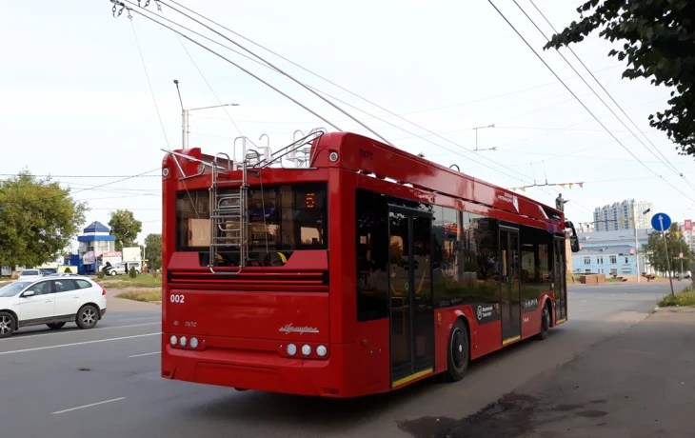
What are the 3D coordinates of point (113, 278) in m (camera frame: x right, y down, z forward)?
(-23.64, 6.02, 59.88)

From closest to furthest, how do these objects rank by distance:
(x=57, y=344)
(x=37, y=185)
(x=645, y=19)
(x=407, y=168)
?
(x=645, y=19) < (x=407, y=168) < (x=57, y=344) < (x=37, y=185)

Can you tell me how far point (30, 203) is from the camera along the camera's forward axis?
2226 inches

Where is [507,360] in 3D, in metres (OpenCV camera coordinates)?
(3.01, 2.66, 11.12)

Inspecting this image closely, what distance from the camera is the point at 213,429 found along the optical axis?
6473mm

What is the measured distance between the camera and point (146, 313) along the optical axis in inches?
949

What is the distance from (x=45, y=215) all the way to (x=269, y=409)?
5784 centimetres

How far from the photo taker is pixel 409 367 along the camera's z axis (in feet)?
24.5

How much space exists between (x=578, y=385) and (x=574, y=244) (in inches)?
359

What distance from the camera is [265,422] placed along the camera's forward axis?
6793mm

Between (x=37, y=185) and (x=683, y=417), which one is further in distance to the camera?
(x=37, y=185)

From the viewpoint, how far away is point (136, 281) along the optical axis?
49.4m

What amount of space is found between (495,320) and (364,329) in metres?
4.82

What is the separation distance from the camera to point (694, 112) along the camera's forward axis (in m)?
6.14

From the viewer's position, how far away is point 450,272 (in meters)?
8.80

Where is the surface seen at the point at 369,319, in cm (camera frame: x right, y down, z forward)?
(25, 113, 666)

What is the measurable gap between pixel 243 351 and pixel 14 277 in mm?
61020

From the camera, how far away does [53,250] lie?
5897 centimetres

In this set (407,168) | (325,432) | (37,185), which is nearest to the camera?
(325,432)

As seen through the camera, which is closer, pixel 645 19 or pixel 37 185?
pixel 645 19

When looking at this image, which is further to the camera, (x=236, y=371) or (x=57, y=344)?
(x=57, y=344)

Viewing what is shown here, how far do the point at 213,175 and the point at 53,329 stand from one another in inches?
526

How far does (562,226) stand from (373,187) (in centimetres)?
1068
